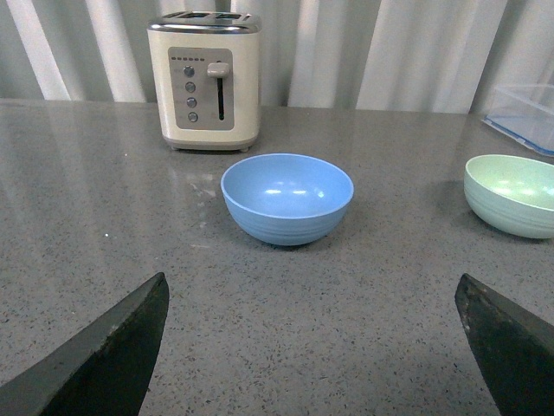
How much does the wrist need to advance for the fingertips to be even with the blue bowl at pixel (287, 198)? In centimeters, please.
approximately 29.6 centimeters

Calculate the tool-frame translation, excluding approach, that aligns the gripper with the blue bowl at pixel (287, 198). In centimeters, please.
right: 0.5 centimeters, then down: 12.7 centimeters

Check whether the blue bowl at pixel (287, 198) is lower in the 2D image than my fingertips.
no

